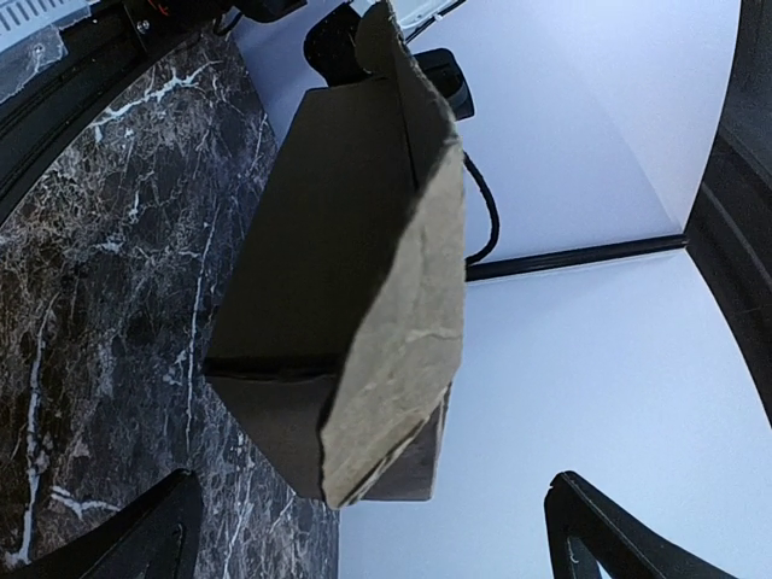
On the wrist camera, does the arm need to shift up or down to be pointed dead at the cardboard @ (333,404)? Use a full sentence.
Answer:
In the wrist camera frame, the gripper points at the cardboard @ (333,404) by going up.
What lateral offset do the fingertips have to make up to be aligned with the cardboard @ (333,404)? A rough figure will do. Use a full sentence.
Answer:
The left/right displacement of the cardboard @ (333,404) relative to the tool tip is 5 mm left.
